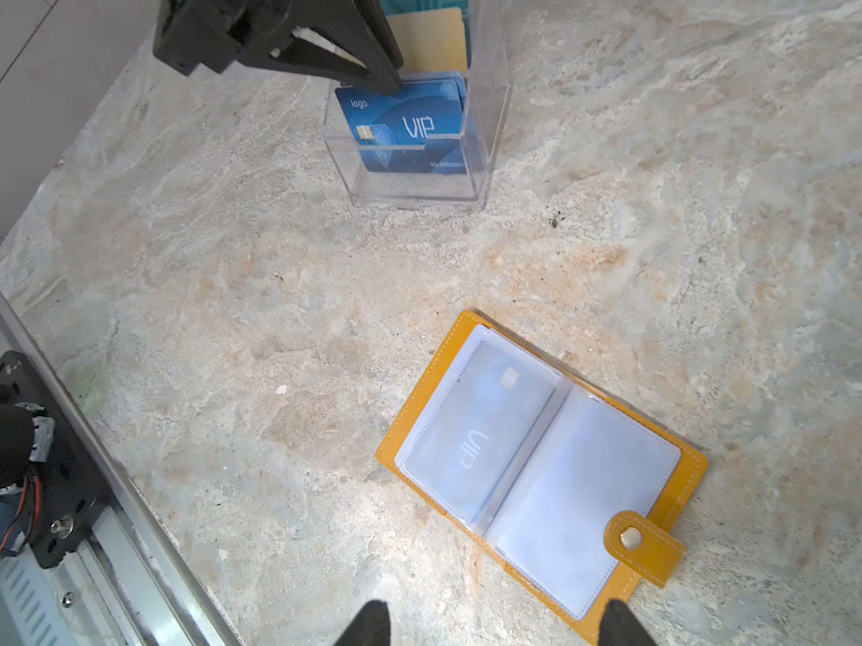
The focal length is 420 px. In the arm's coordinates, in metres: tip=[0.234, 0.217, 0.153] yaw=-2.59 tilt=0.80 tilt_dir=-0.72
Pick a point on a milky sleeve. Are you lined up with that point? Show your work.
Milky sleeve: at (439, 493)
Where the gripper would land if it went straight down: (557, 563)
Offset right in the picture ≈ -0.066 m
Offset up in the picture ≈ 0.035 m
Picture right, in the arm's axes = (cos(yaw), sin(yaw)) = (cos(-2.59), sin(-2.59)) = (-0.852, -0.524)
Picture up, in the arm's axes = (-sin(yaw), cos(yaw)) = (0.524, -0.852)
Move = offset right * picture right + offset up * picture up = -0.066 * (-0.852, -0.524) + 0.035 * (0.524, -0.852) = (0.075, 0.005) m
Target = tip + move = (0.234, 0.217) + (0.075, 0.005) = (0.309, 0.222) m
Distance to move = sqrt(0.075^2 + 0.005^2) = 0.075 m
Lined up (within 0.02 m)? 0.075 >= 0.02, so no
